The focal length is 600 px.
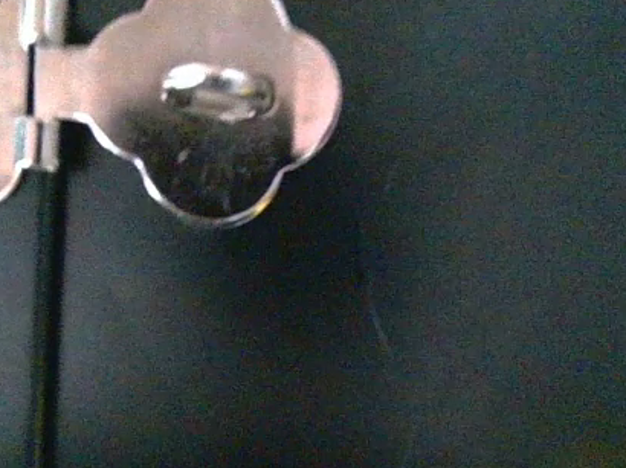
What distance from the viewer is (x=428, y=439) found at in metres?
0.067

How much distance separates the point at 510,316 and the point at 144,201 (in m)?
0.043

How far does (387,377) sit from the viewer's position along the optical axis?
0.067m

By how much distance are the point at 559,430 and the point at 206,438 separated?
1.59 inches

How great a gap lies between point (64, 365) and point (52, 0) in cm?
3.9

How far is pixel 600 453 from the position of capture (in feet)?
0.225

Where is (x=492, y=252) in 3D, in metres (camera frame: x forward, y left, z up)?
(0.067, -0.020, -0.002)

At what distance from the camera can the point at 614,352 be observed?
0.069 m

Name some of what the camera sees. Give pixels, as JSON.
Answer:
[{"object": "silver clover-shaped hasp", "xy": [183, 96]}]

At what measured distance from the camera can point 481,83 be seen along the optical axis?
0.219 feet

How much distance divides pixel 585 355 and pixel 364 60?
0.137ft

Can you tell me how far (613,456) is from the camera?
69 millimetres

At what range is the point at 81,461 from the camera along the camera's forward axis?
2.53 inches

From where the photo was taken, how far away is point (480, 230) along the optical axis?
67 millimetres

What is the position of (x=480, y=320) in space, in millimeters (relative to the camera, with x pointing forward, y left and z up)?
(67, -19, -10)
